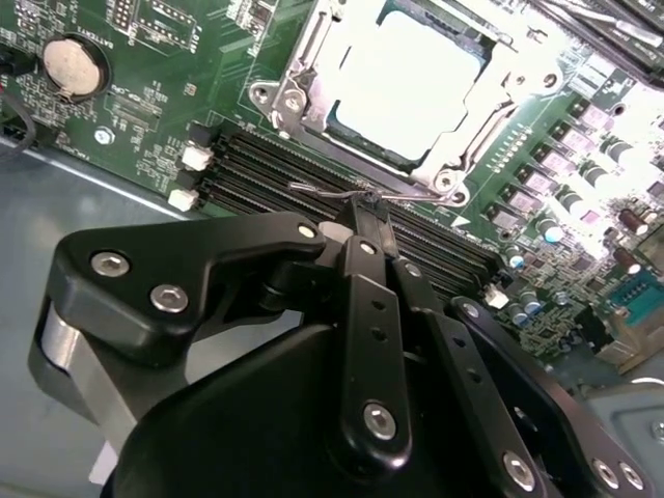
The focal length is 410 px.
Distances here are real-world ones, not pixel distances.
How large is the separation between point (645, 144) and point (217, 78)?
0.173m

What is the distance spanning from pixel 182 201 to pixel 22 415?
20.9cm

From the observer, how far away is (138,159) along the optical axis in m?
0.177

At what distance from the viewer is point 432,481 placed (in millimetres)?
66

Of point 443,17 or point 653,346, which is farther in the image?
point 653,346

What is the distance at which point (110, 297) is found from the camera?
66 millimetres

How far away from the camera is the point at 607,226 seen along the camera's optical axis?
0.187m

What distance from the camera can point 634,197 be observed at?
178 millimetres

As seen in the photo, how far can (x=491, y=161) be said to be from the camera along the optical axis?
6.74 inches

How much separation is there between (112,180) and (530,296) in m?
0.207

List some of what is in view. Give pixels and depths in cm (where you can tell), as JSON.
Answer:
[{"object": "cpu cover", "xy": [299, 84], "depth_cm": 15.2}, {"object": "thin wire locking lever", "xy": [315, 190]}]

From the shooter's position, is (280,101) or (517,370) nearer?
(517,370)

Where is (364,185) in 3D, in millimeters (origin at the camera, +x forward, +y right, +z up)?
(179, 15, 27)

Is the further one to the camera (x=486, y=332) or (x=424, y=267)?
(x=424, y=267)

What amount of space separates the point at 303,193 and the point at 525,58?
0.326 ft

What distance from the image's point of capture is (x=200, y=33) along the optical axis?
5.84 inches

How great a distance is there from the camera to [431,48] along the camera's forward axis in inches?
5.56

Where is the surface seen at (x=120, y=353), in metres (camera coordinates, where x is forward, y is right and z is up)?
(0.069, -0.036, -0.018)
